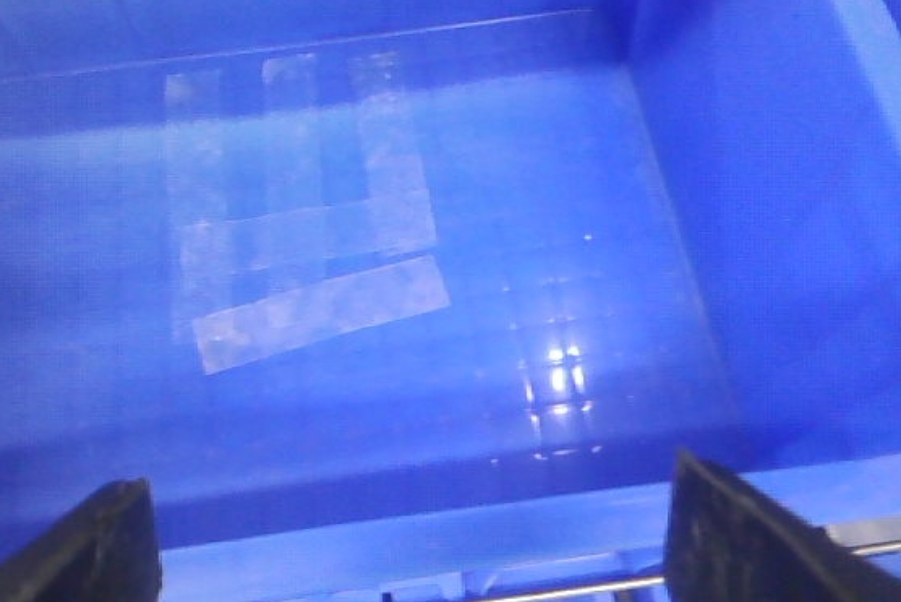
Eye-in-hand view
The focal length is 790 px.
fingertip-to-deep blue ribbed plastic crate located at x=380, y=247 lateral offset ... left by 0.4 inches
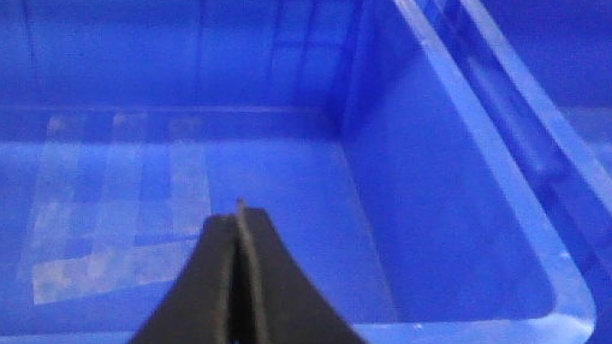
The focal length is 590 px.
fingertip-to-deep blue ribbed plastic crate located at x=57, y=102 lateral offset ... left by 5.8 inches
